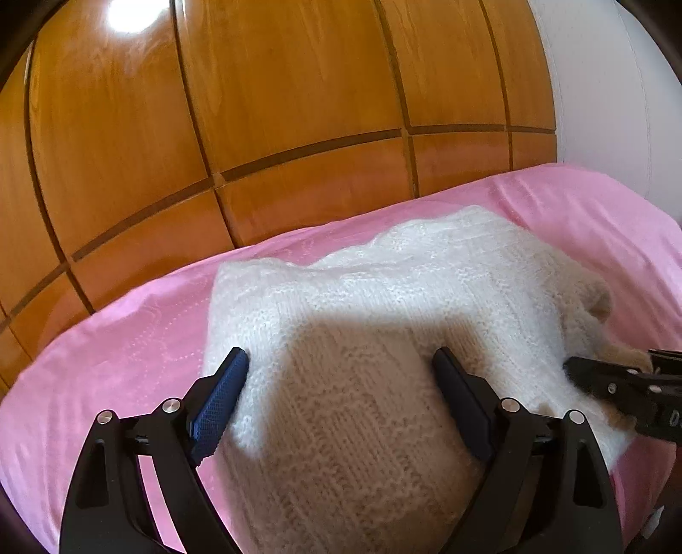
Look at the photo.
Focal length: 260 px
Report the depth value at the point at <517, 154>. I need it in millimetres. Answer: 553 mm
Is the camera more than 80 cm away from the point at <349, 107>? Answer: no
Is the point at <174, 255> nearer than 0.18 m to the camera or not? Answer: no
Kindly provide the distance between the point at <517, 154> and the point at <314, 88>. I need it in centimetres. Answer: 59.4 cm
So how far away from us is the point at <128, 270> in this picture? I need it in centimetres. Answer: 34.1 cm
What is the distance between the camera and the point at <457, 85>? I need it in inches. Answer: 15.7 in
